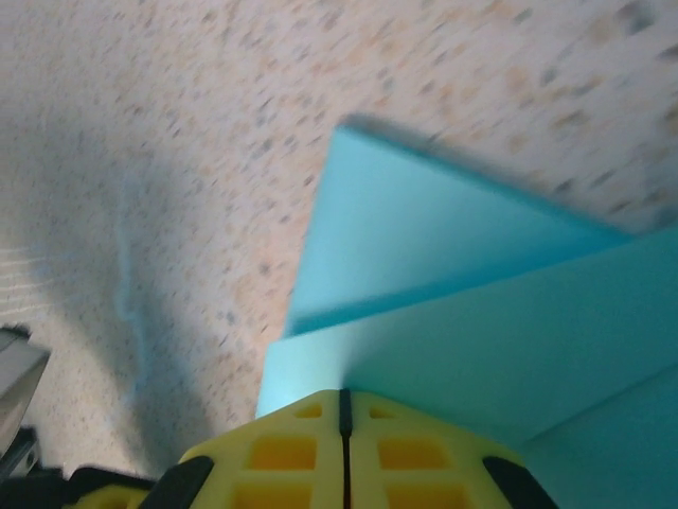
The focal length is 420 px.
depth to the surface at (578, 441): 61 mm.
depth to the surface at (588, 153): 65 mm.
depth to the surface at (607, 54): 62 mm.
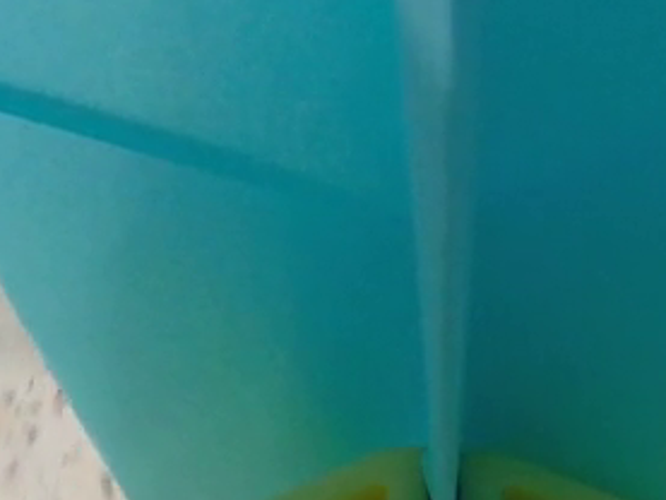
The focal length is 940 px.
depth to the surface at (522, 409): 85 mm.
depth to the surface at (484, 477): 84 mm.
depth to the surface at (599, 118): 75 mm.
